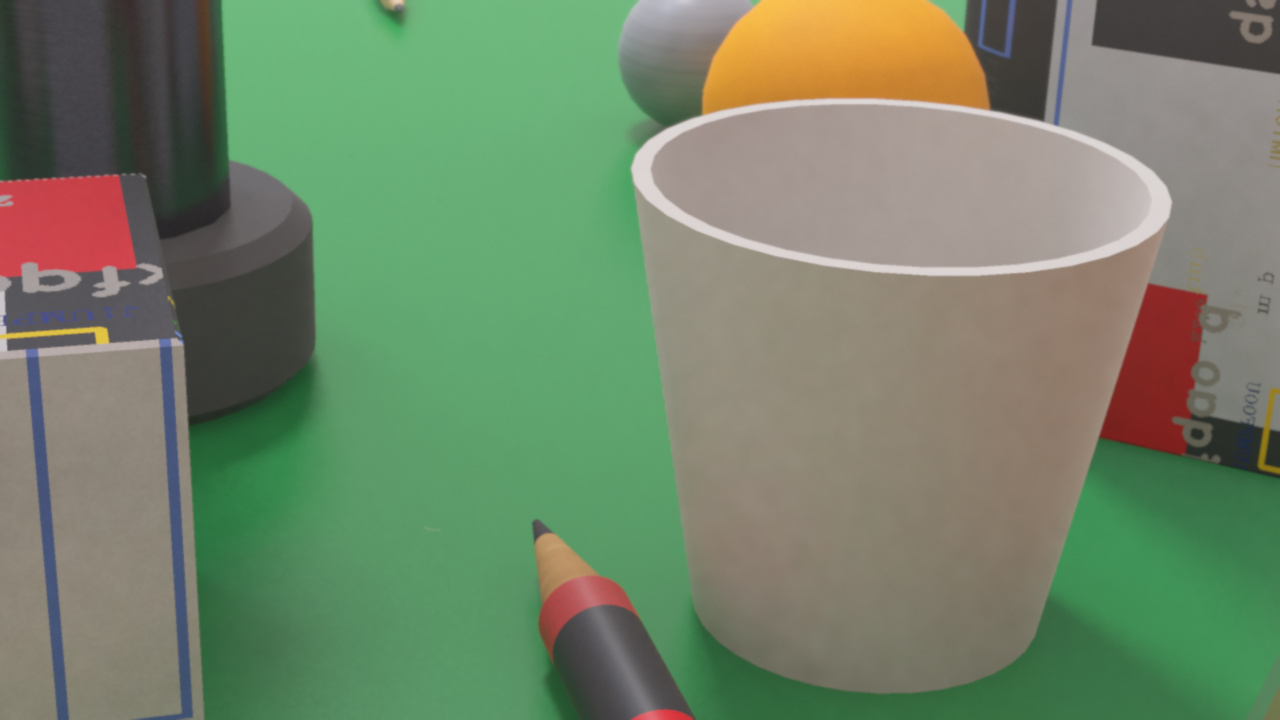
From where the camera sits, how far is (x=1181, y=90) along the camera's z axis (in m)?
0.42

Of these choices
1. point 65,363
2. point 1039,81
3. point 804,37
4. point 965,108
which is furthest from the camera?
point 1039,81

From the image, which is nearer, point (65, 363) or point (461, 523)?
point (65, 363)

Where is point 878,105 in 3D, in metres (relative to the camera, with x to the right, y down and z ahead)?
(0.042, -0.045, 0.391)

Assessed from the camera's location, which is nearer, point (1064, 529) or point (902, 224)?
point (1064, 529)

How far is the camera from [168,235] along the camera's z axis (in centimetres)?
43.8

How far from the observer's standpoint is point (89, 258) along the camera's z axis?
328mm

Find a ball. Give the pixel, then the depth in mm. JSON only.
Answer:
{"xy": [674, 53], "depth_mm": 601}

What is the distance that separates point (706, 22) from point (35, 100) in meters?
0.23

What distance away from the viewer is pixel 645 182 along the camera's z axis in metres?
0.35

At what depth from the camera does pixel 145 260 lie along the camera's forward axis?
0.33 meters

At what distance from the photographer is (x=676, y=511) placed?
415 millimetres

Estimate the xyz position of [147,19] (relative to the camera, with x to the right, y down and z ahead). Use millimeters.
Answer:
(-93, -64, 420)

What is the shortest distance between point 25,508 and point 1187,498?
225mm

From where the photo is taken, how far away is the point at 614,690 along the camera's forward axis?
1.082 feet

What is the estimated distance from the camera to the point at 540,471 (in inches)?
16.85

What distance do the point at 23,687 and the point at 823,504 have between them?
121 millimetres

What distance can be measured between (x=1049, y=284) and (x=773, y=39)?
20.5cm
